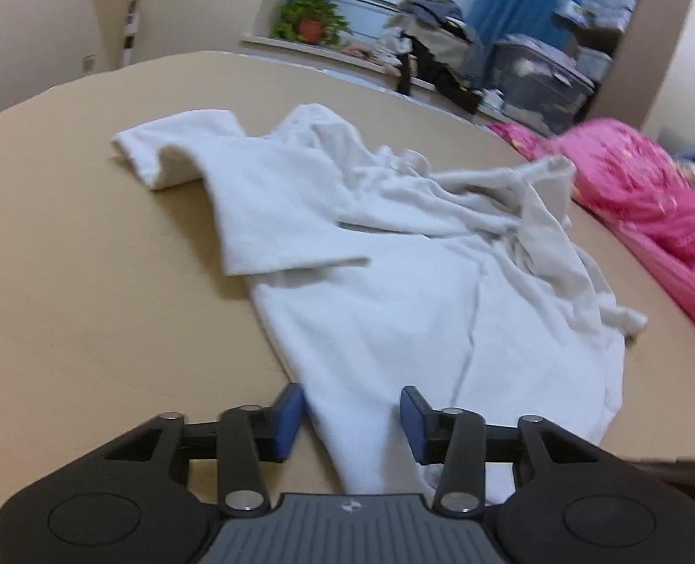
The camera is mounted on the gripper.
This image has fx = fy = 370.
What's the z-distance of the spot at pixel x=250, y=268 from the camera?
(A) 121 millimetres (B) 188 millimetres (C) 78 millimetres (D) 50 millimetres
B
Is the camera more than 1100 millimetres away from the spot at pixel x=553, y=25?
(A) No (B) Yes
B
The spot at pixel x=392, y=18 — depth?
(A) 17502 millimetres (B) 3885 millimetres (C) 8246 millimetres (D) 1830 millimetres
D
